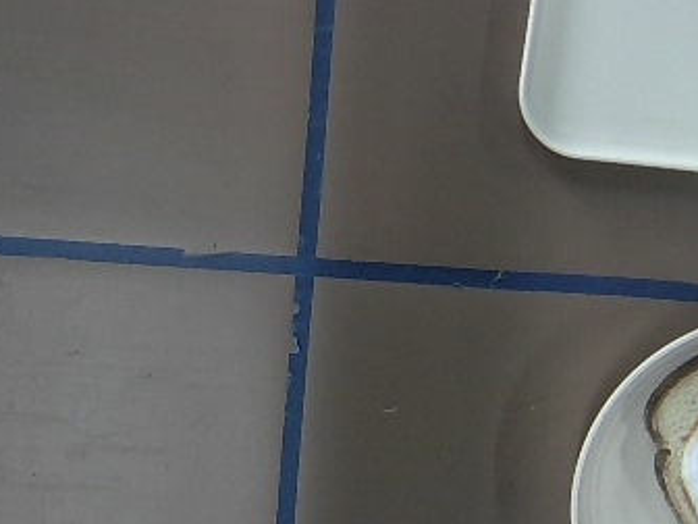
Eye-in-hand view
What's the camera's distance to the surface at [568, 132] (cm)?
50.6
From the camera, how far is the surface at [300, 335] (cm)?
51.0
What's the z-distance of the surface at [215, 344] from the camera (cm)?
50.7
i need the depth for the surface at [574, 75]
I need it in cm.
50.4
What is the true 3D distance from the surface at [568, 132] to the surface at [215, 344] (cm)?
21.3
